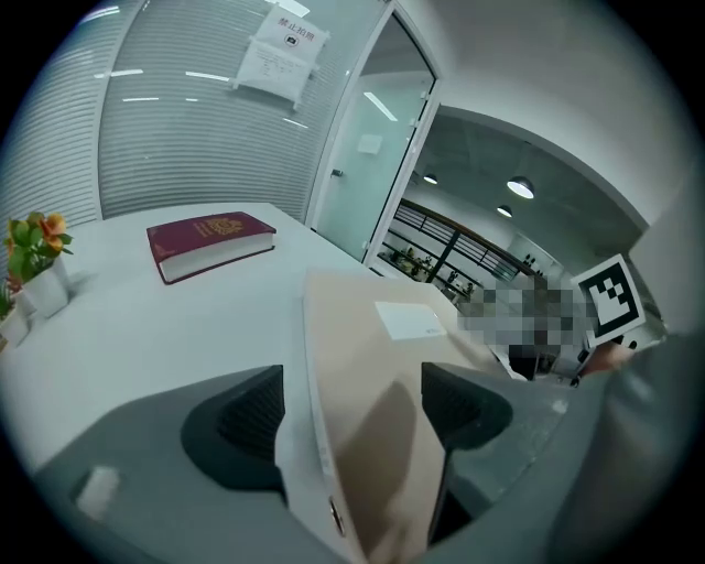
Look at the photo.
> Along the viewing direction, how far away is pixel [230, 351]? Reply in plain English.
In this image, the depth of pixel [230, 351] is roughly 5.6 inches.
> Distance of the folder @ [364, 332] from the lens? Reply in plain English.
Relative to the camera, the folder @ [364, 332] sits at a depth of 5.8 inches.
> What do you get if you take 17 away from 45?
28
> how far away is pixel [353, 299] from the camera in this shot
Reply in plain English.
The depth of pixel [353, 299] is 7.2 inches.
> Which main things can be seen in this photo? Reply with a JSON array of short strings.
["white table", "thick book", "beige folder or file box", "potted flowers", "black gripper fingers", "glass door", "window blinds", "paper notice", "hanging lamps", "black-and-white square marker"]
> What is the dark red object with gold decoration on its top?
It is a thick hardcover book.
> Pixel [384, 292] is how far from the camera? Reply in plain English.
The picture puts pixel [384, 292] at a depth of 8.4 inches.
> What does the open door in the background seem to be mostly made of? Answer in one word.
Glass
